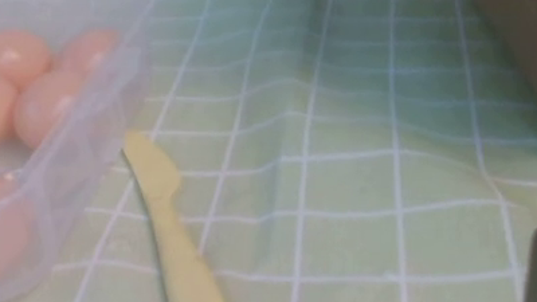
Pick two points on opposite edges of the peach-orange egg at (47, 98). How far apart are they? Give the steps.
Physical size ~ 4.3 cm
Edges: (17, 133), (71, 72)
Size in pixels = sqrt((71 - 17)**2 + (133 - 72)**2) = 81 px
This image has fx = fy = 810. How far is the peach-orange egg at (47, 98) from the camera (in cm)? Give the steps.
Distance = focal length * physical size / size in pixels = 810 * 4.3 / 81 = 43.0 cm
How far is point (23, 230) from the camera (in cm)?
33.7
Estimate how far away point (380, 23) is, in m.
0.56
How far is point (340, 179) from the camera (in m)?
0.40
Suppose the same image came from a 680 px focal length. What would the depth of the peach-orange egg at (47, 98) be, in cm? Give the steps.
Distance = focal length * physical size / size in pixels = 680 * 4.3 / 81 = 36.1 cm
